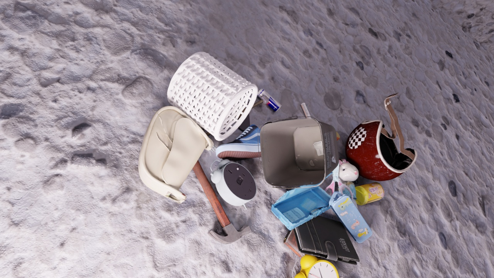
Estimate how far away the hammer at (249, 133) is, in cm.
114.8
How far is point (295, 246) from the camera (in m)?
1.055
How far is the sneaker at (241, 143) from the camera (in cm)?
110.0
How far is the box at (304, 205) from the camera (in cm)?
107.7
